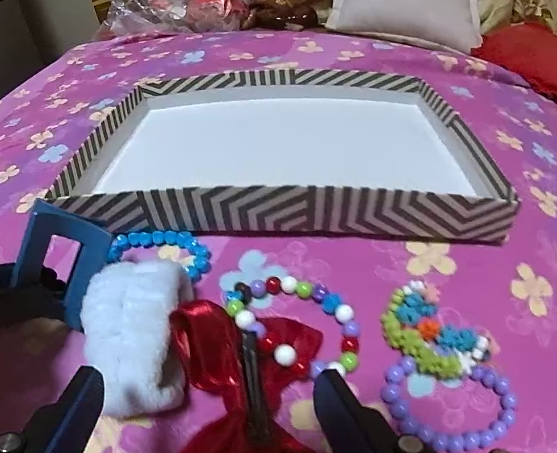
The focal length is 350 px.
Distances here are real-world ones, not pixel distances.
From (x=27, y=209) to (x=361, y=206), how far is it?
11.58 inches

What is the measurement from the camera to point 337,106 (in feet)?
1.181

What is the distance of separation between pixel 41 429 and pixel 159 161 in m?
0.267

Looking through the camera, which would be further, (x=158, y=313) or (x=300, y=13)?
(x=300, y=13)

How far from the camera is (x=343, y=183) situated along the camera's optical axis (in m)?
0.262

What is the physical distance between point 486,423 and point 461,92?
1.426ft

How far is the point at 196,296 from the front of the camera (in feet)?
0.629

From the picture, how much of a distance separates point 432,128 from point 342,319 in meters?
0.251

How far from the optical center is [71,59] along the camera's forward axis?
64.4cm

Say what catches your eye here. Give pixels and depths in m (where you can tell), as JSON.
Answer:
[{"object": "blue bead bracelet", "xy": [164, 242]}, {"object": "red bow hair clip", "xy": [244, 404], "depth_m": 0.129}, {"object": "red cushion", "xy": [551, 69]}, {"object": "white fluffy scrunchie", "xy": [136, 341], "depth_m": 0.130}, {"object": "purple bead bracelet", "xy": [448, 415]}, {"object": "multicolour bead bracelet", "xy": [306, 324]}]

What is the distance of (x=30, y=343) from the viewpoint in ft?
0.547

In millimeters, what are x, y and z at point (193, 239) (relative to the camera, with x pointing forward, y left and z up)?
(218, 54, -8)

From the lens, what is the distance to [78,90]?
0.520m

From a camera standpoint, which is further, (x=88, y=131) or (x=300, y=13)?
(x=300, y=13)

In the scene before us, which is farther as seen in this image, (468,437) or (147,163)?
(147,163)

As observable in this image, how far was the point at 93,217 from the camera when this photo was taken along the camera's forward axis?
215 mm

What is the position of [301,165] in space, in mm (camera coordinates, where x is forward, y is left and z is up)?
(280, -20, 50)

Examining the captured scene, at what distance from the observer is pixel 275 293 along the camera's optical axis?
7.50 inches
